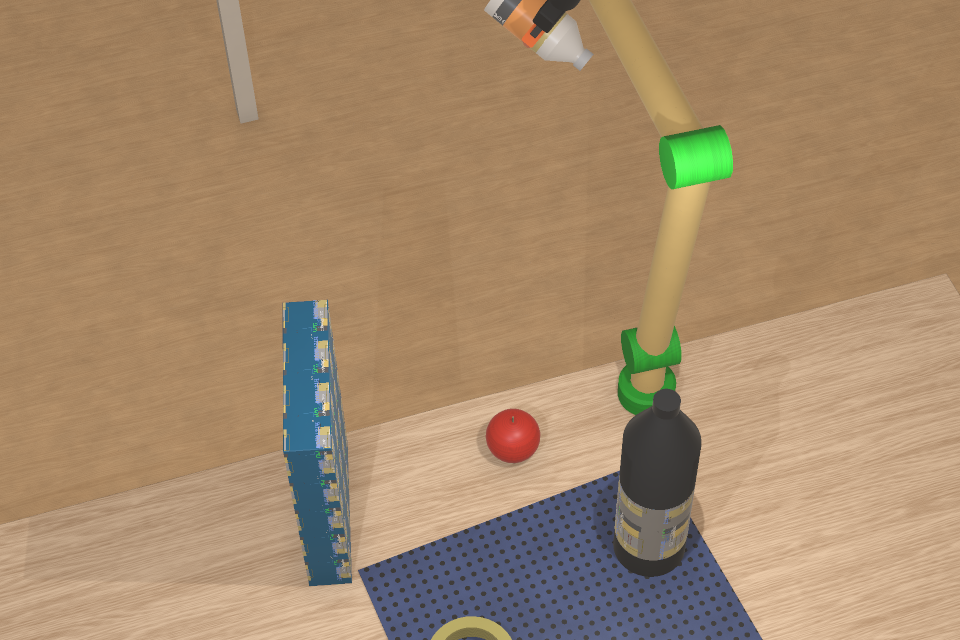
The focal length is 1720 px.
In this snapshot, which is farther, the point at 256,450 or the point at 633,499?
the point at 256,450

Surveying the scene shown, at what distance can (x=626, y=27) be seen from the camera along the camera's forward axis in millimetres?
1946

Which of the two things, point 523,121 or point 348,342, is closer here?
point 348,342

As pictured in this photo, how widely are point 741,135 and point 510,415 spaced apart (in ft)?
5.614

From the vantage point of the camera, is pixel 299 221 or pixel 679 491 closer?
pixel 679 491

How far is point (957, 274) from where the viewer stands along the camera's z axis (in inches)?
135.91

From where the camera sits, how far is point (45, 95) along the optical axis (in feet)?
12.476

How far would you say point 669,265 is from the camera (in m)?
1.942

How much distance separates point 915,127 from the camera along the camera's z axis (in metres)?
3.701

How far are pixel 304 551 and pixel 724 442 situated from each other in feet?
1.845

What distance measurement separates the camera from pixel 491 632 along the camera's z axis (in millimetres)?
2008

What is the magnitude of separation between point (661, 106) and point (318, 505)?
1.920 ft

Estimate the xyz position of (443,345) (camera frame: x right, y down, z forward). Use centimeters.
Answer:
(-7.2, 5.0, 336.4)

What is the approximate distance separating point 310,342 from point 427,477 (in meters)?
0.321

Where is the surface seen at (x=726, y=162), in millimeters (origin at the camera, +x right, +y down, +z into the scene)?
(254, -162, 1768)

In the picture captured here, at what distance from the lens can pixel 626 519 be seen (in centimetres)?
200.2

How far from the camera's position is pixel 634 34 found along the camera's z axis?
1.932 meters

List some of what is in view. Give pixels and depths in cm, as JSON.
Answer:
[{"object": "box", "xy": [316, 442], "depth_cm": 184.9}]
